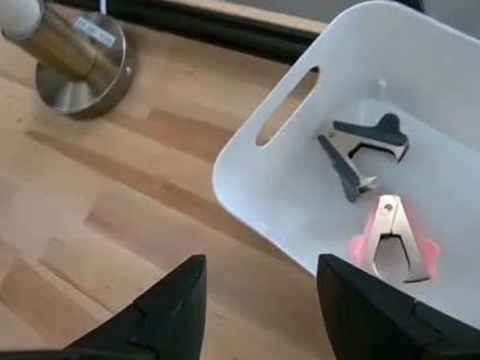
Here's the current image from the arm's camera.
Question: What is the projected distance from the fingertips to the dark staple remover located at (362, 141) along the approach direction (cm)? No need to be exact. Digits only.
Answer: 14

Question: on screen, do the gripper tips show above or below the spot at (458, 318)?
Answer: above

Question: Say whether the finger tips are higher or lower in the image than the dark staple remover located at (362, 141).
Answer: lower

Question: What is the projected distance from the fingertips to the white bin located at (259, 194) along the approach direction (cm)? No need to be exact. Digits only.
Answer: 14

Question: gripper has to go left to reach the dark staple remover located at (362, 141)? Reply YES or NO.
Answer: NO

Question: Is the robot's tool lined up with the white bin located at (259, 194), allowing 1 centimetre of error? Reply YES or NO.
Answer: NO

